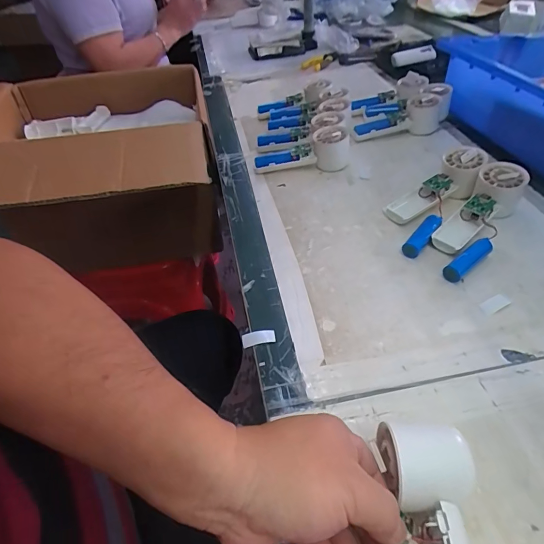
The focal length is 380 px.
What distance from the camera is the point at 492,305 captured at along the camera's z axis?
0.40m

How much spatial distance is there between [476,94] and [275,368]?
0.60 m

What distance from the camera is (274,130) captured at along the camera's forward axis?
688 mm

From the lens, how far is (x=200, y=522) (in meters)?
0.21

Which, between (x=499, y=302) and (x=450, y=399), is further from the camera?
(x=499, y=302)

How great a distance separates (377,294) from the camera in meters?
0.43

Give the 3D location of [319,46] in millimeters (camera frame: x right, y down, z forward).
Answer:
(133, -628, 1050)

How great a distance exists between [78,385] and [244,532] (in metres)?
0.12

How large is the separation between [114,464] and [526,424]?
0.32 m

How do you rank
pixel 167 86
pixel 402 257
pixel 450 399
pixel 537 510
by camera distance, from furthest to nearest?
1. pixel 167 86
2. pixel 402 257
3. pixel 450 399
4. pixel 537 510

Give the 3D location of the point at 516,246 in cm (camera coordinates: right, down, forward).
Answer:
(29.7, -3.1, 46.0)

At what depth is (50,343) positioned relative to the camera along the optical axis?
8.96 inches

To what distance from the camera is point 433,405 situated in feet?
1.09

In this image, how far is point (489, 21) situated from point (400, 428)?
1.41m

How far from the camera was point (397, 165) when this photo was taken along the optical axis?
1.958ft

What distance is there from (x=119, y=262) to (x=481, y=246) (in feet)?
2.10

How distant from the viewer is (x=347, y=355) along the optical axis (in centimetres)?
37.2

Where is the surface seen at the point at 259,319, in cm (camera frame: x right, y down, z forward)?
(-1.3, 5.1, 41.1)

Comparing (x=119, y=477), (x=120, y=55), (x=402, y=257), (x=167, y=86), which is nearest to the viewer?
(x=119, y=477)

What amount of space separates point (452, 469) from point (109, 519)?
24.6 centimetres

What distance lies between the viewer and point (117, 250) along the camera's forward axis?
738mm

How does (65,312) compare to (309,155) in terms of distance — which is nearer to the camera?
(65,312)

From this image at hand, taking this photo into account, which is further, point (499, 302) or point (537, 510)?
point (499, 302)
